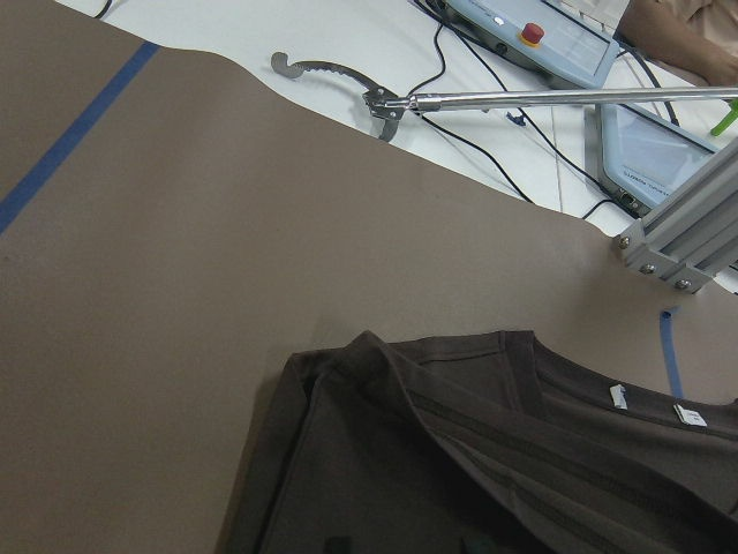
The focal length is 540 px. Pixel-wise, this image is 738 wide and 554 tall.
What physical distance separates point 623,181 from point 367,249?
0.45 meters

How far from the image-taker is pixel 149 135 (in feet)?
1.02

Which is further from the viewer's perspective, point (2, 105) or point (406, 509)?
point (2, 105)

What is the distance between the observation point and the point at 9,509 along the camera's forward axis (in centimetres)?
19.0

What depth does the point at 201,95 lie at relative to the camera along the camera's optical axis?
34.7 cm

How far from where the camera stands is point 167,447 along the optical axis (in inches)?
8.70

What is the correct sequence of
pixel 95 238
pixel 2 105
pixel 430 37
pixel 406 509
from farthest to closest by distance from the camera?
pixel 430 37 > pixel 2 105 > pixel 95 238 > pixel 406 509

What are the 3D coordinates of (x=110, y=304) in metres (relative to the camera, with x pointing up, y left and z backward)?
(-0.011, 0.119, -0.246)

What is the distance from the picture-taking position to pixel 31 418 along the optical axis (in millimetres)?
209

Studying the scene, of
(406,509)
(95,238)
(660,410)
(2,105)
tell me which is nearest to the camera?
(406,509)

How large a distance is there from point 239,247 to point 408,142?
0.34 m

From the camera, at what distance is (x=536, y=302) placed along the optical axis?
1.153ft

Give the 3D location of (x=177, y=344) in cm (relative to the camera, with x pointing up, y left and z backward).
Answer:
(-3.0, 8.9, -24.7)

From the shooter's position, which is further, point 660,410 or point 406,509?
point 660,410

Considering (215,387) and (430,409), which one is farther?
(430,409)

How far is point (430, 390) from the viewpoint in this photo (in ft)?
0.92

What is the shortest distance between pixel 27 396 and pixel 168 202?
0.12 metres

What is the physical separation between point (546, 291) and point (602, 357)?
55mm

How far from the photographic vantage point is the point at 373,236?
33.2 cm

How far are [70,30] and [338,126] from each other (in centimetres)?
17.9

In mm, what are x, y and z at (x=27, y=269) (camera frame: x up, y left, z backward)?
(5, 155, -242)

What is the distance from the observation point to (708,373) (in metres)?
0.38

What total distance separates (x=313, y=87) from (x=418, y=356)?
0.39m
